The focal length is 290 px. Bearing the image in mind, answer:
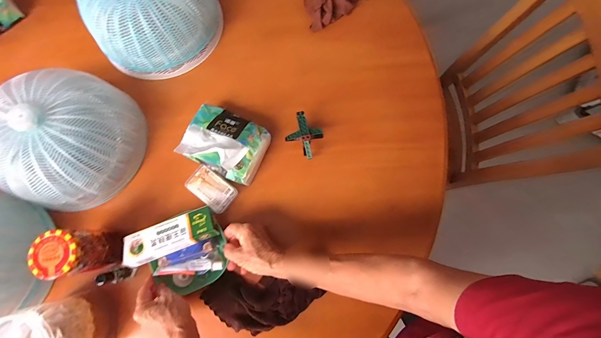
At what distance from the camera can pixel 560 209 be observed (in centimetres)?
131.0

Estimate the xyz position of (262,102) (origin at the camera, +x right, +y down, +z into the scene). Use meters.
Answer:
(-0.075, -0.132, 0.563)

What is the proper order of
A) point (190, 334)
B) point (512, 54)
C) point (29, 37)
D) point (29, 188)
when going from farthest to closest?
point (512, 54) > point (29, 37) > point (29, 188) > point (190, 334)

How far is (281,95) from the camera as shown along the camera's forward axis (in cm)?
56.2

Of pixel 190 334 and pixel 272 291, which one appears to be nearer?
pixel 190 334

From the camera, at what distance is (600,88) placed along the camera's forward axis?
51.7 cm

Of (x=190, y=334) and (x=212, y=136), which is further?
(x=212, y=136)

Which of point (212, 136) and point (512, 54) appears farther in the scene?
point (512, 54)

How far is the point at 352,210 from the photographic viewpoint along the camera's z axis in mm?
535

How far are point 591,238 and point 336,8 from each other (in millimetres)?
1529

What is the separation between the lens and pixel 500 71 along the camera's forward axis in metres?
0.727

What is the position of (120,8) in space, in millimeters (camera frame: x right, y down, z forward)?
(-299, -267, 475)

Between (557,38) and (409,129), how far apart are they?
375mm

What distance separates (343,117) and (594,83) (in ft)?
1.497

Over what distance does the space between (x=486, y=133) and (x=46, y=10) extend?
1.088 meters

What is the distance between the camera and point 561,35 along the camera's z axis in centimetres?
57.9

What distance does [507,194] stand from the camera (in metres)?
1.424

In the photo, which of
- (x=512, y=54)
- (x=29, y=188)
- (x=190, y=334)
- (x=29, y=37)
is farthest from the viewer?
(x=512, y=54)

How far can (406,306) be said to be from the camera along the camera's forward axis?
35.5cm

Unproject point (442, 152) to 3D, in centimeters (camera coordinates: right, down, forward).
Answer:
(26.3, -3.0, 52.9)

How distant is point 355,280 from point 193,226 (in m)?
0.261

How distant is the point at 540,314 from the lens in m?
0.213

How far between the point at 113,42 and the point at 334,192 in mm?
476
